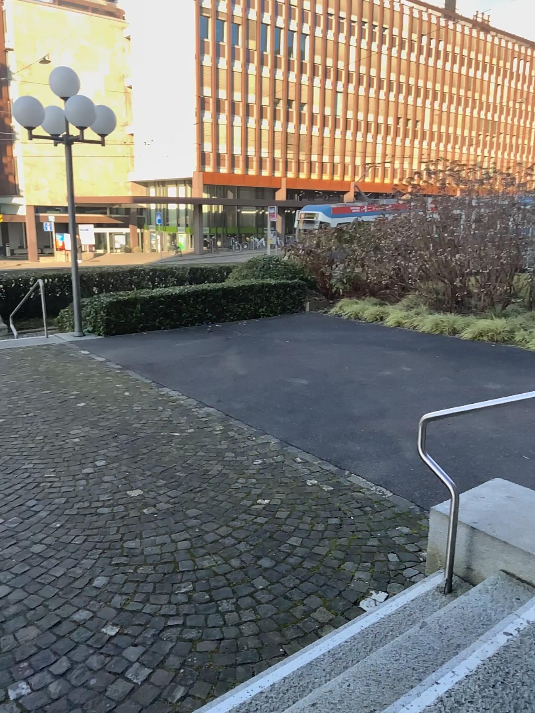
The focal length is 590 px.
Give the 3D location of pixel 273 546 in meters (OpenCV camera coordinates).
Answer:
(0.04, 1.21, 3.63)

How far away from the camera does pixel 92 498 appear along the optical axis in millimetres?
4164

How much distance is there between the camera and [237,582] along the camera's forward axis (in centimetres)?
327

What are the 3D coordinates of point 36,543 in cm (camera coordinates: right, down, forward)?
(-139, 118, 359)

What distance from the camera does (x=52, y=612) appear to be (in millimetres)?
2988

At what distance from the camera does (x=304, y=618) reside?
9.75 ft

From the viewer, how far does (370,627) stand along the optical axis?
2.73 m

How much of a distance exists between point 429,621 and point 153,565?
5.19 feet

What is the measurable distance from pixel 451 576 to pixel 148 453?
271 centimetres

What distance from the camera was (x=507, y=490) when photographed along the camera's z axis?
11.0ft

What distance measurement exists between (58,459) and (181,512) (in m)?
1.32

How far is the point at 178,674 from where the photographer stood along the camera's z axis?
260cm

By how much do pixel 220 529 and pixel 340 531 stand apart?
77 cm

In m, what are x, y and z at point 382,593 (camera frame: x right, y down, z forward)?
(0.60, 1.28, 3.09)

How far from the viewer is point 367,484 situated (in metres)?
4.47

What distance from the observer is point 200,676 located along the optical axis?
258 cm
